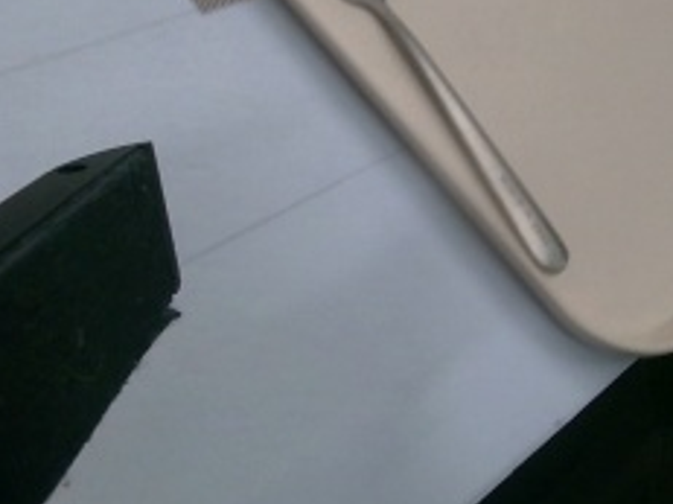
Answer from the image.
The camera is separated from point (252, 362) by 7.3 in.
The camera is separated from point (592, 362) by 7.6 in.
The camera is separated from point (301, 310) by 7.6 in.
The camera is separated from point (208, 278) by 7.7 in.
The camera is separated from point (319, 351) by 7.4 in.
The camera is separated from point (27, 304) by 2.7 in.
